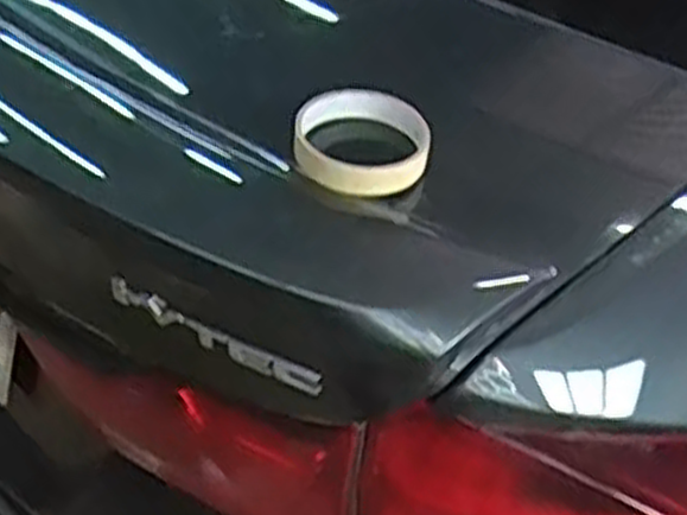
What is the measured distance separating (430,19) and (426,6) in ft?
0.100

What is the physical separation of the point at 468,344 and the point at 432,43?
1338mm

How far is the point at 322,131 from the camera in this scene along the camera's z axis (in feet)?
1.985

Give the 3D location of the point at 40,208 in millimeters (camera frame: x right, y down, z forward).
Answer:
(-180, -29, 571)

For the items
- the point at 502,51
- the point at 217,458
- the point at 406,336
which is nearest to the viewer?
the point at 406,336

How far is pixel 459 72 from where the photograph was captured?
70.89 inches

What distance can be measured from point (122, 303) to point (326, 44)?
1.182 meters

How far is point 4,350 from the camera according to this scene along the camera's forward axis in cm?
81.3

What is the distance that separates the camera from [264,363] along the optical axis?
0.558 meters

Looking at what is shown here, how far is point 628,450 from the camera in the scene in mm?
552

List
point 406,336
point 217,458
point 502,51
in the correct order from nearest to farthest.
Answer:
point 406,336 → point 217,458 → point 502,51

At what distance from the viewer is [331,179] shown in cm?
56.3

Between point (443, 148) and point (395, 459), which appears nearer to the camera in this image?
point (395, 459)

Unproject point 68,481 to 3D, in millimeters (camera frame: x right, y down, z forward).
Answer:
(-225, 183, 785)

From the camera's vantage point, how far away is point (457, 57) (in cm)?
179.4

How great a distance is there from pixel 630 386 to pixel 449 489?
317 millimetres

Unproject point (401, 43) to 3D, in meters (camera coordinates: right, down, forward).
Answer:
(0.107, -0.395, 1.756)

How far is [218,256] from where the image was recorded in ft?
1.757

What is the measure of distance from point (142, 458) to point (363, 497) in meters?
0.185

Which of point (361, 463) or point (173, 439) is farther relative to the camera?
point (173, 439)

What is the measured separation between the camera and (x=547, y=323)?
54.0 centimetres

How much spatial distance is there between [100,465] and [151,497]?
4.9 cm

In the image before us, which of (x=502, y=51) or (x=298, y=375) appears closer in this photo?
(x=298, y=375)
